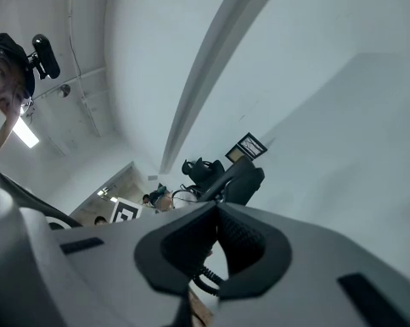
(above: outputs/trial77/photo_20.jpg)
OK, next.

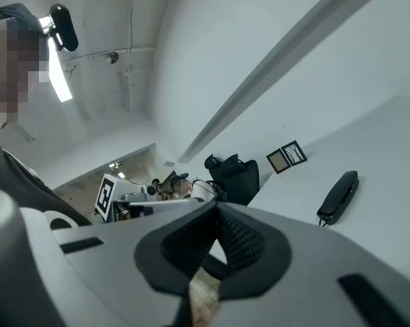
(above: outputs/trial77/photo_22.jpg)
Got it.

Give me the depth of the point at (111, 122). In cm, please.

231.9

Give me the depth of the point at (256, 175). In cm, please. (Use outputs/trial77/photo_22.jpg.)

90.5

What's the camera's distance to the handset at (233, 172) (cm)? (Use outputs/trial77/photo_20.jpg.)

19.3

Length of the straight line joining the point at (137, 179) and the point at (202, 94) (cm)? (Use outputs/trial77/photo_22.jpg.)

427.1

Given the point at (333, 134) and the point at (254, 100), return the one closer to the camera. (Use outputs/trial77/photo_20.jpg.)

point at (333, 134)

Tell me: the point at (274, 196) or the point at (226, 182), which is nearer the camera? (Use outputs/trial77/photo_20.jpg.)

point at (226, 182)

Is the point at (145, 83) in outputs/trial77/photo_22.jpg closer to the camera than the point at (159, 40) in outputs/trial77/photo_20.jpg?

no

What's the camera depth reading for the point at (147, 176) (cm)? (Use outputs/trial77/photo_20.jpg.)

260.9

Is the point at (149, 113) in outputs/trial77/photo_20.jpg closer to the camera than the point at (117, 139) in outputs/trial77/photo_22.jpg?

yes

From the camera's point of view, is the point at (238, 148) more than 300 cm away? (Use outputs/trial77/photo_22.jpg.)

no

